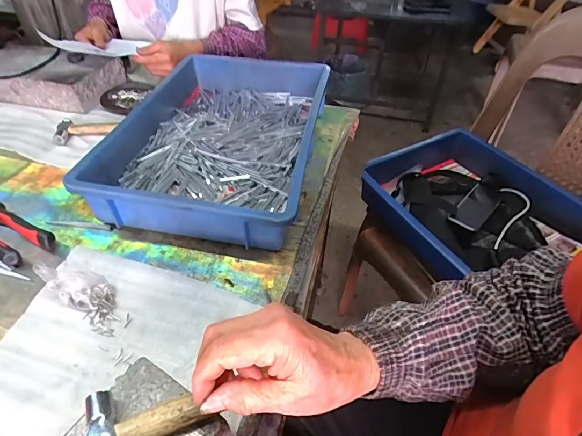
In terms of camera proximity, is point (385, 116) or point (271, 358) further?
point (385, 116)

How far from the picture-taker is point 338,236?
51.54 inches

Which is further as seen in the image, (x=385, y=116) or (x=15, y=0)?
(x=385, y=116)

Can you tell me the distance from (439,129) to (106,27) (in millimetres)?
1604

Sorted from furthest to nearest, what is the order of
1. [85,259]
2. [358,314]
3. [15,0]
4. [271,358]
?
[15,0], [358,314], [85,259], [271,358]

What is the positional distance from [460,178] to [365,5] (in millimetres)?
1343

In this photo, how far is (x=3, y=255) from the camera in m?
0.461

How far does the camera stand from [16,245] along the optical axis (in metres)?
0.487

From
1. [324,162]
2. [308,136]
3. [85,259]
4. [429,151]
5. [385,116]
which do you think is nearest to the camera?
[85,259]

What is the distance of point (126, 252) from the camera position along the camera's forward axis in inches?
19.01

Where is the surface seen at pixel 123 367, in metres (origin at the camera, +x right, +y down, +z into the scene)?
(-0.170, 0.151, 0.380)

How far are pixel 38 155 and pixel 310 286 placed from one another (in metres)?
0.505

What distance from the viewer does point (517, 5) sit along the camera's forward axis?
1913 mm

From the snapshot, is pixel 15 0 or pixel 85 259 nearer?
pixel 85 259

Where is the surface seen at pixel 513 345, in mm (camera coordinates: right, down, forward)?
(180, 104, 304)

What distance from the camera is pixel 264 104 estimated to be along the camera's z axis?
761 mm

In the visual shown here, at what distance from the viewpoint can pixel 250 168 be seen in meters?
0.593

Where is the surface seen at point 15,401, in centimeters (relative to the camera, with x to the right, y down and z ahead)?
(-25.4, 16.9, 34.5)

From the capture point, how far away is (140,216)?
1.598 feet

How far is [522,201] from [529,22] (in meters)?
2.136

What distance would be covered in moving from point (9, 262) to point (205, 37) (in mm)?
745

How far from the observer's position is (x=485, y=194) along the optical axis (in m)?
0.733

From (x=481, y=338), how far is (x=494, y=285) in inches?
2.46
